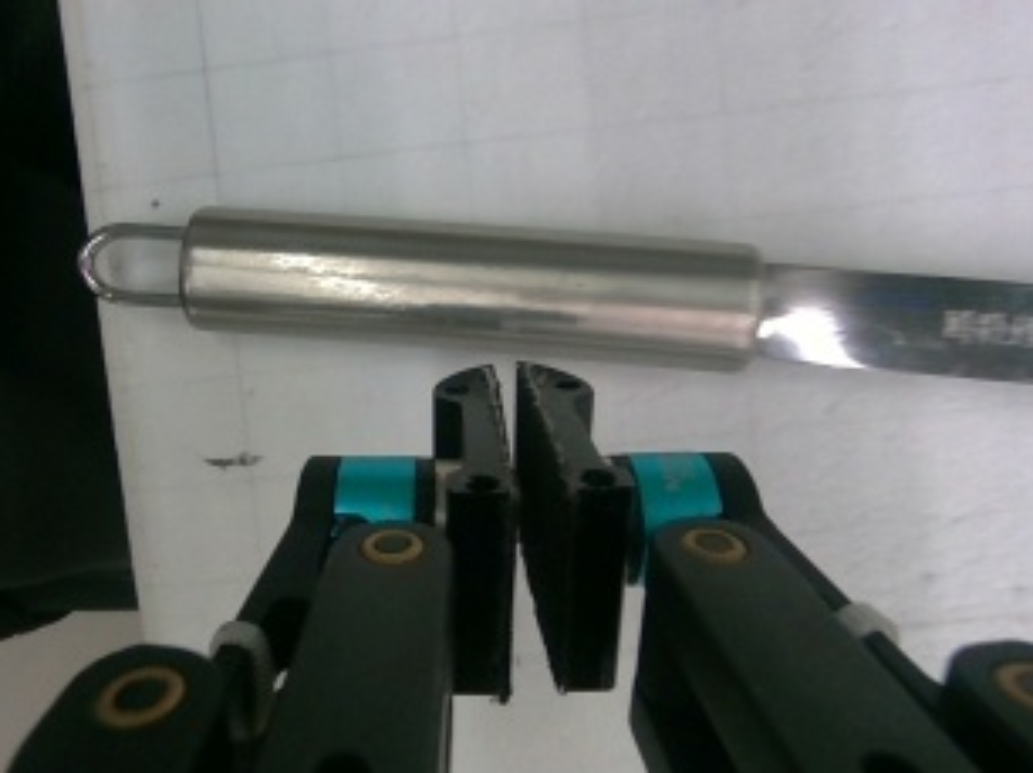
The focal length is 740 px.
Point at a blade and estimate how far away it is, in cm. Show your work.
Location: (953, 325)
Edges: (949, 372), (957, 278)
Span in pixels = sqrt((957 - 949)^2 + (372 - 278)^2) = 94 px
True span: about 1.6 cm
Distance = focal length * true span / span in pixels = 740 * 1.6 / 94 = 12.6 cm
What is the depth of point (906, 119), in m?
0.131
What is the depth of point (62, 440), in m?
0.254
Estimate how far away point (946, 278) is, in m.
0.121
